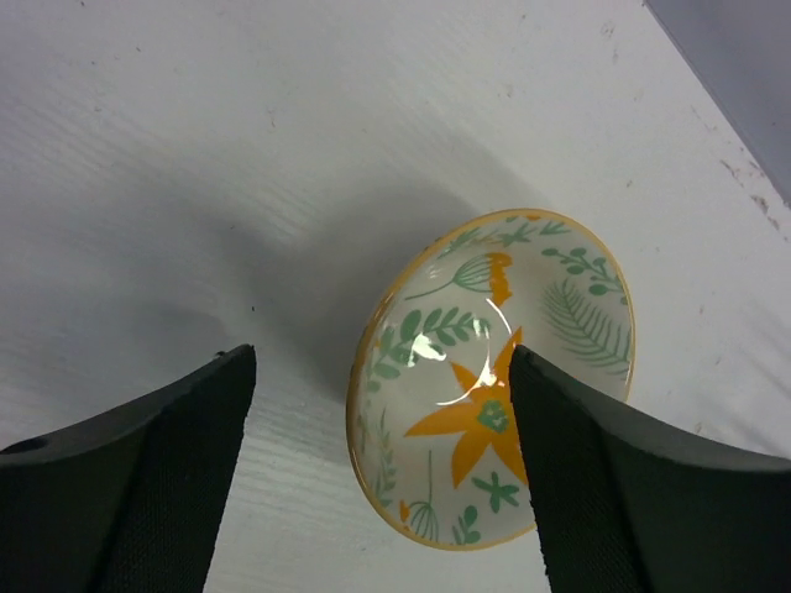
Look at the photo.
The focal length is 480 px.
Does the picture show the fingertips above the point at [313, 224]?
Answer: No.
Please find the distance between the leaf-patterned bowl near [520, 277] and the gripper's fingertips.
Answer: About 80 millimeters.
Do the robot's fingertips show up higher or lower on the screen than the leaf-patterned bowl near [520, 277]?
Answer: Lower.
